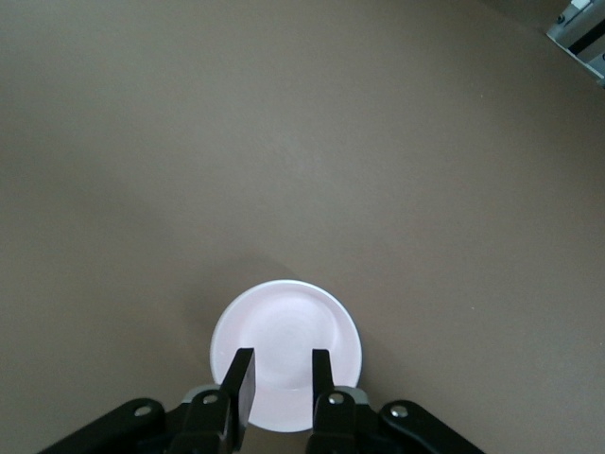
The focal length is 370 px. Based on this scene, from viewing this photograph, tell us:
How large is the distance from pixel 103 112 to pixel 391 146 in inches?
11.18

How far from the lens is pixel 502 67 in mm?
347

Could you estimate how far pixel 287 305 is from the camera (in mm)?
333

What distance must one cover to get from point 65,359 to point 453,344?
1.209 ft

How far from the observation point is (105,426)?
10.0cm

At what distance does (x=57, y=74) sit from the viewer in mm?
362

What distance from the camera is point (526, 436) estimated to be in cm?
33.3

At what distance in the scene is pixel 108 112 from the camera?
35.9 centimetres

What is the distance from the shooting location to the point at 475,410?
0.335 m

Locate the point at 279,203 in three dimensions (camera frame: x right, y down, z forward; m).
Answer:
(-0.025, -0.026, 0.349)

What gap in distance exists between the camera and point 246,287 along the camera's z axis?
0.346m

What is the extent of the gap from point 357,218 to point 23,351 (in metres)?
0.346

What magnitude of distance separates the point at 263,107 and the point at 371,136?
108 mm

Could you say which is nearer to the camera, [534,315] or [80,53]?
[534,315]

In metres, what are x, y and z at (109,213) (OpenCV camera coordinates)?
(-0.191, -0.017, 0.354)

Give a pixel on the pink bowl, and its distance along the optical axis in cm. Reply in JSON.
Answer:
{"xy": [284, 317], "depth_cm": 33.6}
